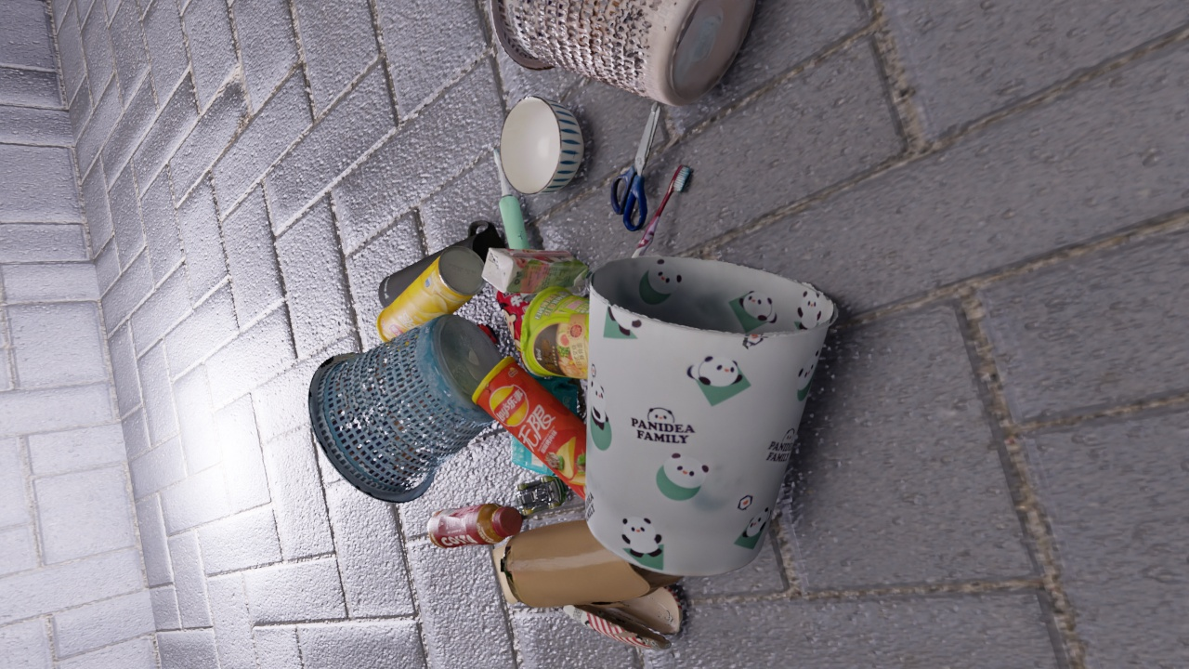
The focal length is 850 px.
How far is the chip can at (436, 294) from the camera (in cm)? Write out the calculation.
Edges: (382, 341), (476, 254)
Real size across the line of sight: about 17.5 cm
Apparent size = sqrt((476 - 382)^2 + (341 - 254)^2) = 128 px
Distance from the camera = focal length * real size / apparent size = 850 * 17.5 / 128 = 116.2 cm
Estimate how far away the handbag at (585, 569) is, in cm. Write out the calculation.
Edges: (502, 592), (679, 578)
Real size across the line of sight: about 19.8 cm
Apparent size = sqrt((679 - 502)^2 + (592 - 578)^2) = 178 px
Distance from the camera = focal length * real size / apparent size = 850 * 19.8 / 178 = 94.6 cm
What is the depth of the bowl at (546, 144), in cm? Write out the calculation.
Edges: (533, 96), (533, 194)
Real size across the line of sight: about 12.0 cm
Apparent size = 194 - 96 = 98 px
Distance from the camera = focal length * real size / apparent size = 850 * 12.0 / 98 = 104.1 cm
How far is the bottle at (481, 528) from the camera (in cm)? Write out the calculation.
Edges: (427, 529), (523, 521)
Real size across the line of sight: about 13.7 cm
Apparent size = sqrt((523 - 427)^2 + (529 - 521)^2) = 96 px
Distance from the camera = focal length * real size / apparent size = 850 * 13.7 / 96 = 121.3 cm
